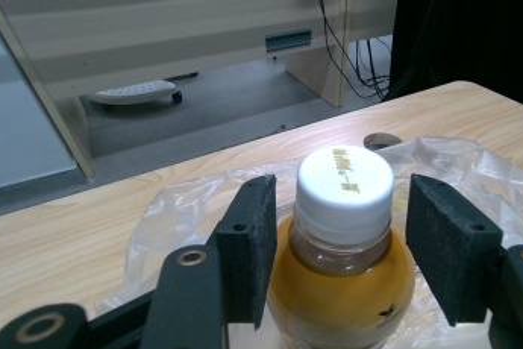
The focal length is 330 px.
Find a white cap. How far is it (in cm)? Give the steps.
Pixel: (344, 178)
Opposite edges: (297, 190), (389, 199)
Span in the image = √((389 - 297)² + (199 - 190)²) = 92 px
Real span ≈ 2.6 cm
Depth = focal length · real span / span in the image = 330 · 2.6 / 92 = 9.3 cm
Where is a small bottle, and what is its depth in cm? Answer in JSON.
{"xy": [341, 279], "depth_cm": 10.4}
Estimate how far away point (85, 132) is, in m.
1.466
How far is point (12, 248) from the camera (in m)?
0.283
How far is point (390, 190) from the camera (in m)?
0.082
